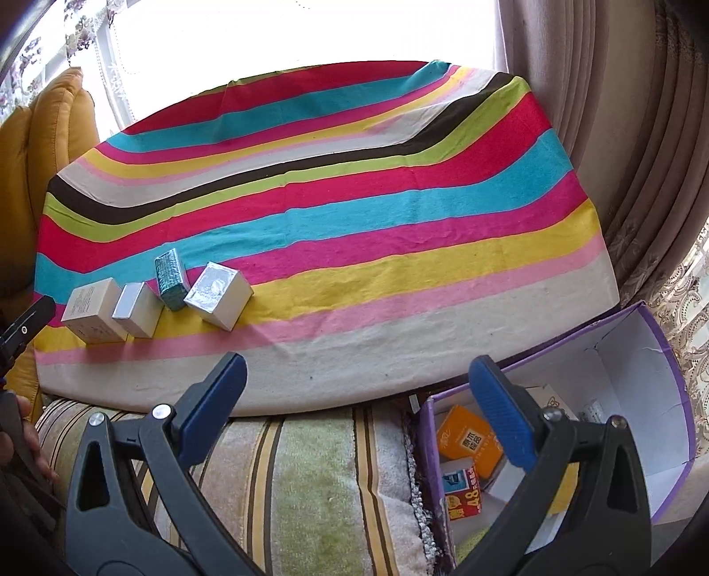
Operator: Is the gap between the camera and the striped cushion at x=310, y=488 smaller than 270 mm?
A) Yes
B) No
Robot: A)
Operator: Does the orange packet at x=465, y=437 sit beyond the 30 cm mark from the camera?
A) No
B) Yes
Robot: A)
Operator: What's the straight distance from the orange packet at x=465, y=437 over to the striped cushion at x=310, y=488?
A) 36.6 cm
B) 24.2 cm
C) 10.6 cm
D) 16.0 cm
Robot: D)
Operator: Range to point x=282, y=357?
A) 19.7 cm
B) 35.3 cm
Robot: A)
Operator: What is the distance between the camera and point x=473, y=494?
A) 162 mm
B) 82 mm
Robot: A)
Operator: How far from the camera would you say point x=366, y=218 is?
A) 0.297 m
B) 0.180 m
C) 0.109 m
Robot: A)
